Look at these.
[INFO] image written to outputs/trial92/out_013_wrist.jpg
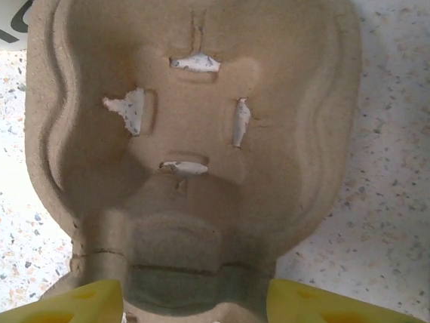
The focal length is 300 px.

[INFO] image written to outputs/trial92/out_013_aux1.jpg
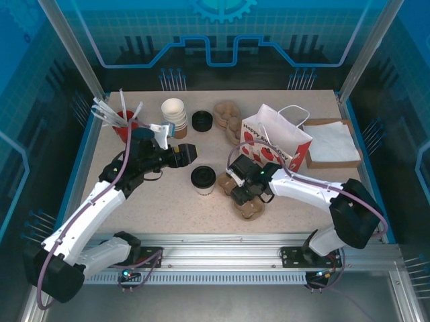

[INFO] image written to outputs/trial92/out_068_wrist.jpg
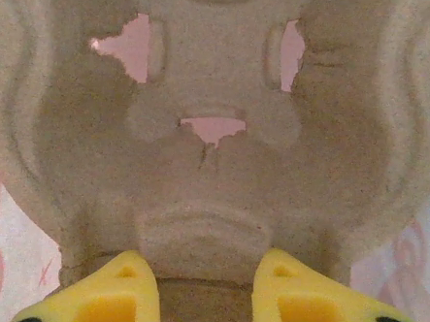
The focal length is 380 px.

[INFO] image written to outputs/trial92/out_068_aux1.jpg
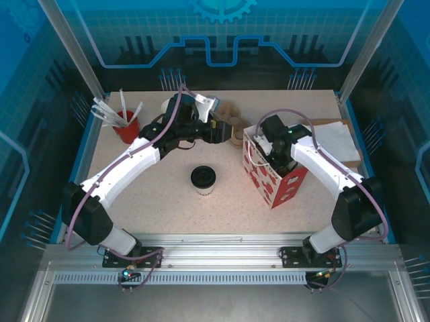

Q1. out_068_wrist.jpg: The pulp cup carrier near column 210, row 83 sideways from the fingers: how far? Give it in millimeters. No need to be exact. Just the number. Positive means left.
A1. -1

